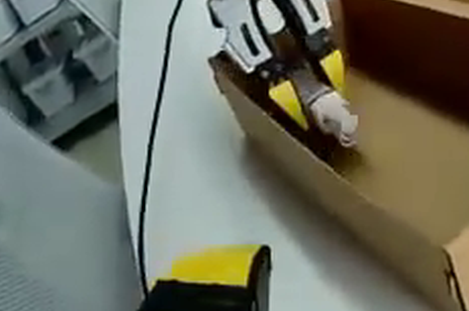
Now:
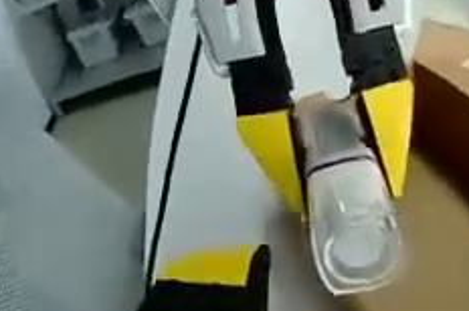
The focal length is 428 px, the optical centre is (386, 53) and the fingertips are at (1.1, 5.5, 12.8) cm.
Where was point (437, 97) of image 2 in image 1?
[363, 14]
